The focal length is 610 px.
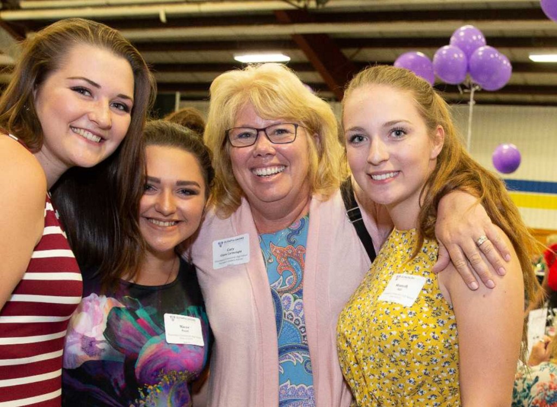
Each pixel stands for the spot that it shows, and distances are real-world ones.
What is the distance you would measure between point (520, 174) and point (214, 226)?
41.4 ft

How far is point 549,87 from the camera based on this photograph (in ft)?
41.6

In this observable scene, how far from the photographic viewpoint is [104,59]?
1.87 metres

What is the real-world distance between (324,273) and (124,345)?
0.79 m

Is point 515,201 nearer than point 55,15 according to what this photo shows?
No

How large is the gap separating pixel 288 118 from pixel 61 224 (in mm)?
956

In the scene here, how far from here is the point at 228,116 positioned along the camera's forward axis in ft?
8.29

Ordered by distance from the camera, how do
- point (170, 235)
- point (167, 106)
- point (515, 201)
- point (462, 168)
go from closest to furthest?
point (462, 168), point (170, 235), point (167, 106), point (515, 201)

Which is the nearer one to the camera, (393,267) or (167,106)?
(393,267)

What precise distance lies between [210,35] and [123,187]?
365 inches

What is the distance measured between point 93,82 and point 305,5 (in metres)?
8.51

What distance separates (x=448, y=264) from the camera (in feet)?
5.84

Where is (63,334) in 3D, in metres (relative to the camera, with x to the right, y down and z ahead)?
(-0.63, 0.39, 1.81)

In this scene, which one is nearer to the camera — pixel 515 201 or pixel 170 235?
pixel 170 235

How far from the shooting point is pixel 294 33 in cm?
1046

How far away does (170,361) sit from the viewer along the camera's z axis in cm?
227

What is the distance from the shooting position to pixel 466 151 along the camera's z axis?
2.06 meters

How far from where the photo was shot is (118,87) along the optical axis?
189 cm

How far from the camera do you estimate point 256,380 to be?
2307mm

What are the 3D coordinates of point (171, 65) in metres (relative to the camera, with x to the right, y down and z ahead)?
(-2.50, -3.22, 14.27)

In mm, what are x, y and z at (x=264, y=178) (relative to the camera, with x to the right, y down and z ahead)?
(-58, -99, 2439)

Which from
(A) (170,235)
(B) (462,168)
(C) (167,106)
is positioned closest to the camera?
(B) (462,168)

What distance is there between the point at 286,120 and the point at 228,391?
3.57 ft
